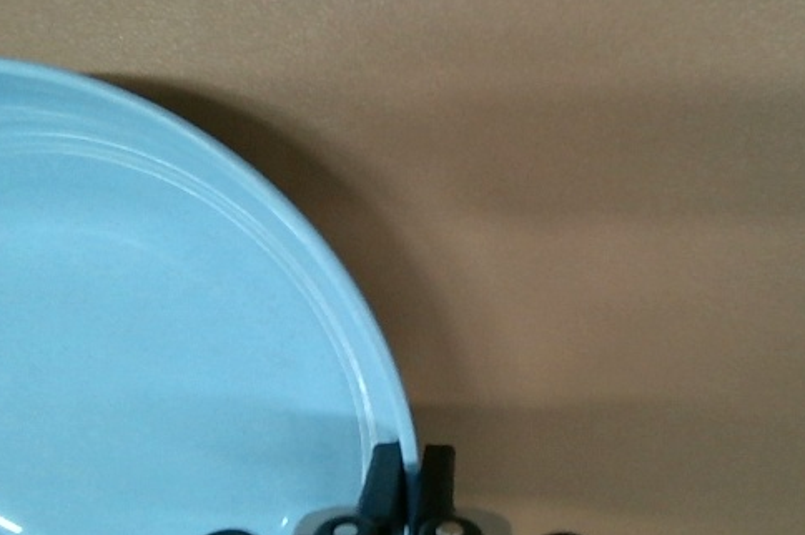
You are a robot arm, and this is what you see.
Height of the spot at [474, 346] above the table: 0.000 meters
